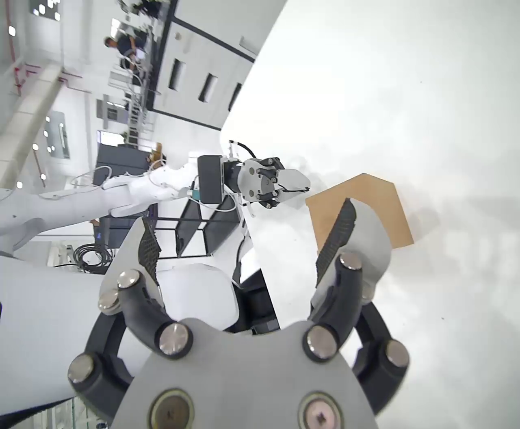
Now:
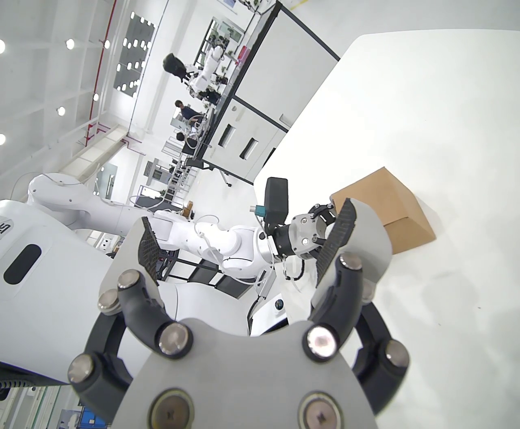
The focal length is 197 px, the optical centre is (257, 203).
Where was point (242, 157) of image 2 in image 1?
[201, 99]
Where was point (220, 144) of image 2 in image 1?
[171, 86]
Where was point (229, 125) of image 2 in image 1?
[176, 60]
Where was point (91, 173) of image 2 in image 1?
[37, 128]
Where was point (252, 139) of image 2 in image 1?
[210, 74]
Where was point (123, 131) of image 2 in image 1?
[57, 66]
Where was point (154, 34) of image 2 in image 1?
out of view
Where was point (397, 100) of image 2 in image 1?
[387, 44]
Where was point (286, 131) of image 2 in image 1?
[250, 59]
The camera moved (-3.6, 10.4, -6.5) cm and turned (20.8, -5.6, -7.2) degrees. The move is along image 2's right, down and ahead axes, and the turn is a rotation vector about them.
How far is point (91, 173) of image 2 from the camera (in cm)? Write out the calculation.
Match in image 1: (37, 128)
Lens distortion: too large to triangulate
Depth ≈ 548.6 cm
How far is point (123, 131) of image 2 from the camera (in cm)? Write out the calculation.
Match in image 1: (57, 66)
Lens distortion: too large to triangulate
Depth ≈ 597.5 cm
